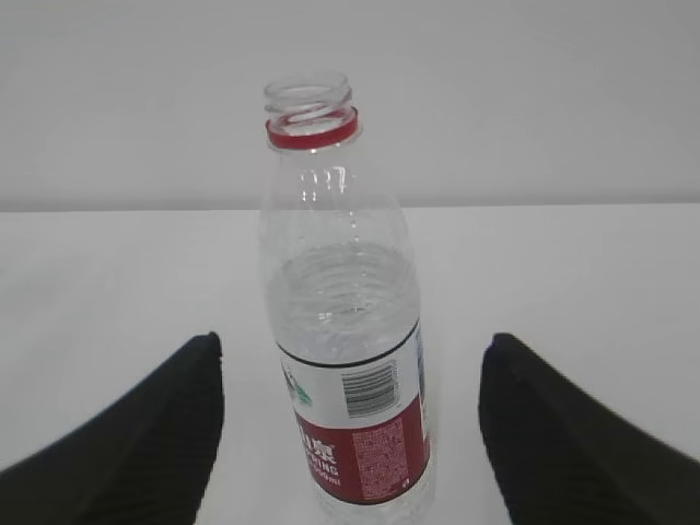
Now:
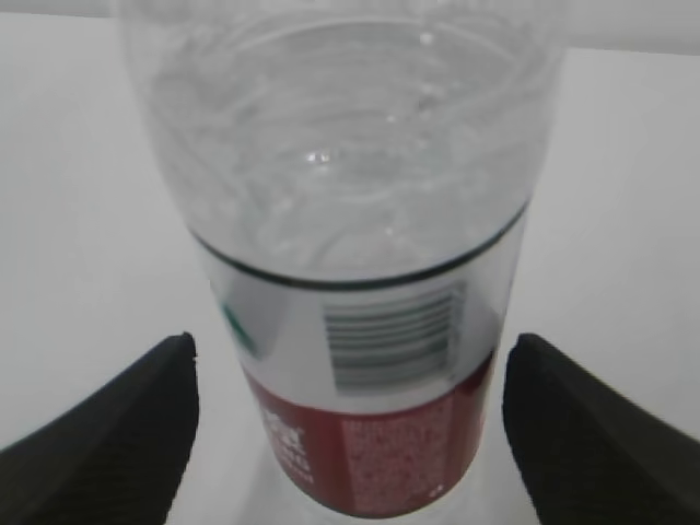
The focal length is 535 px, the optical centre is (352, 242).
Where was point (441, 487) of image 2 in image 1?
[408, 480]
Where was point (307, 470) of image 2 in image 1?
[337, 475]
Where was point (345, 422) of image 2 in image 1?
[353, 434]
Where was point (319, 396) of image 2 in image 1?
[341, 421]
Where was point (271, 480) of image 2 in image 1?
[310, 509]
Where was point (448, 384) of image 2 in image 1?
[398, 409]
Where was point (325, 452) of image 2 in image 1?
[345, 456]
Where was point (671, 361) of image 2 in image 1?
hidden
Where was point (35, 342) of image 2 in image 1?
hidden
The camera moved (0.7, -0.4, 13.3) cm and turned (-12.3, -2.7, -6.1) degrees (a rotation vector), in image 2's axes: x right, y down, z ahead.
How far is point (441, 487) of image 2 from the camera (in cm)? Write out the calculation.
In image 1: (408, 480)
Lens distortion: small
Corrected for the turn = (408, 480) rotated by (12.3, 2.7, 6.1) degrees = (411, 359)
Parallax in y = 359 - 487 = -128 px
Pixels from centre = 359 - 242 = 117 px
Depth = (focal length × move down - pixels from centre × move ahead) / parallax = (535 × (-0.4) - 117 × 13.3) / (-128) = (-214 - 1556.1) / (-128) = -1770.1 / (-128) = 13.8 cm
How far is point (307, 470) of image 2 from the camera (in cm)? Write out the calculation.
In image 1: (337, 475)
Lens distortion: small
Corrected for the turn = (337, 475) rotated by (12.3, 2.7, 6.1) degrees = (345, 347)
Parallax in y = 347 - 470 = -123 px
Pixels from centre = 347 - 242 = 105 px
Depth = (focal length × move down - pixels from centre × move ahead) / parallax = (535 × (-0.4) - 105 × 13.3) / (-123) = (-214 - 1396.5) / (-123) = -1610.5 / (-123) = 13.1 cm
